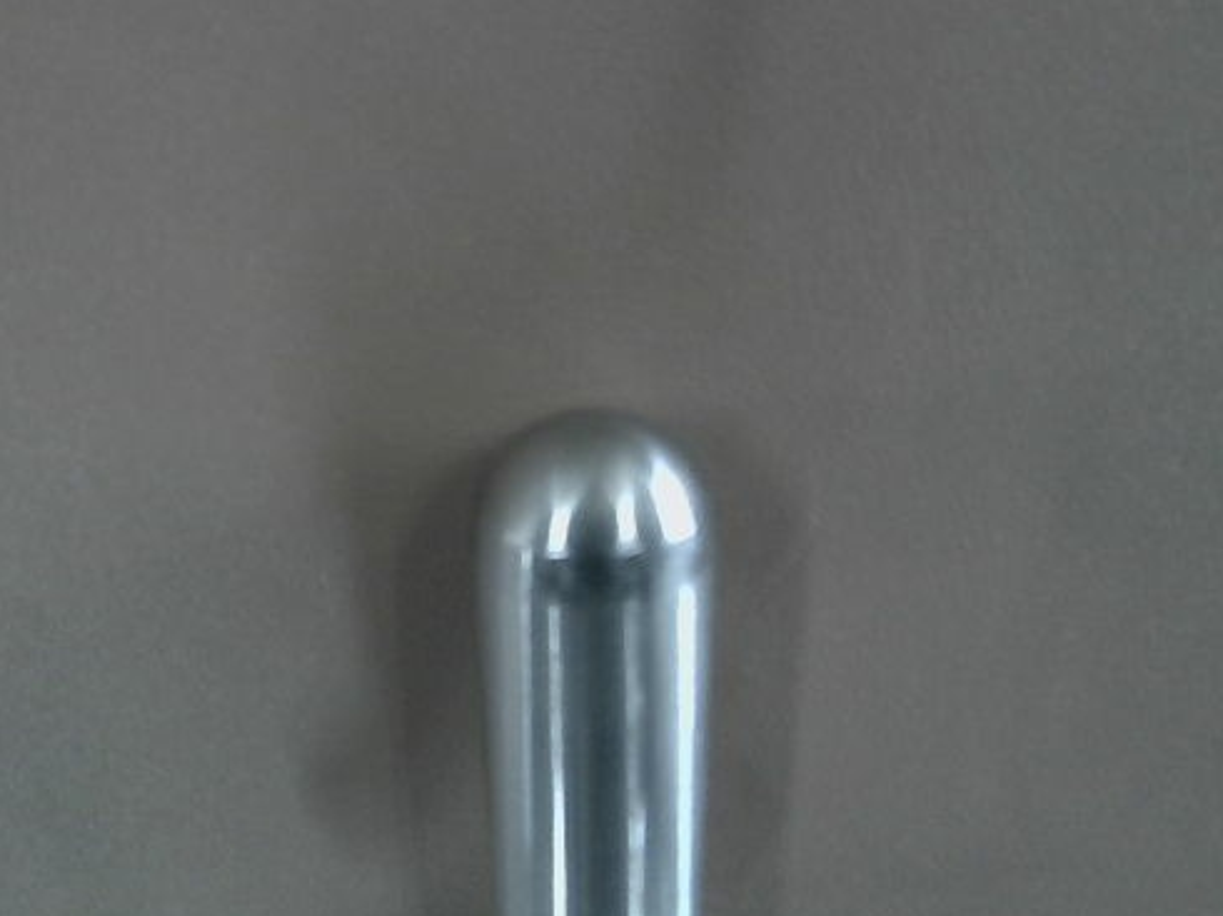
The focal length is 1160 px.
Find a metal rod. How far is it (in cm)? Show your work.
Location: (595, 515)
Opposite edges: (487, 710), (705, 710)
Size in the image = 705 - 487 = 218 px
Actual size ≈ 2.5 cm
Distance = focal length * actual size / size in the image = 1160 * 2.5 / 218 = 13.3 cm
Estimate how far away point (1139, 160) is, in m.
0.113
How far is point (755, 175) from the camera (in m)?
0.114
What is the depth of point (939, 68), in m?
0.109
